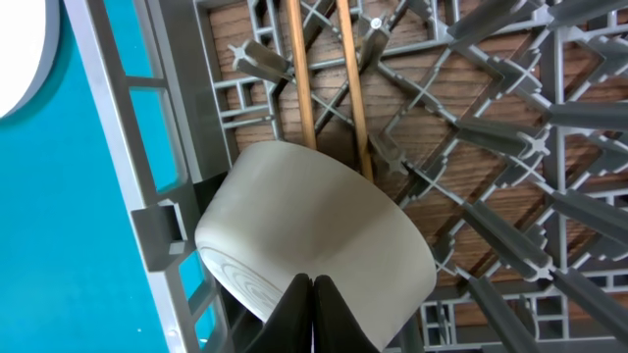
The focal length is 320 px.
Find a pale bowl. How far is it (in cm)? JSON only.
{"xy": [324, 230], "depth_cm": 11.9}
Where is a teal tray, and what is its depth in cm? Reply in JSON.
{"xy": [69, 216], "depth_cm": 25.5}
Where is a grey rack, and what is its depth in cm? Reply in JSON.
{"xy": [491, 147], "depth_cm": 14.8}
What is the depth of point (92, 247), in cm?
25.9
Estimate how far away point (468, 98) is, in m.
0.20
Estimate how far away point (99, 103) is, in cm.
12.5
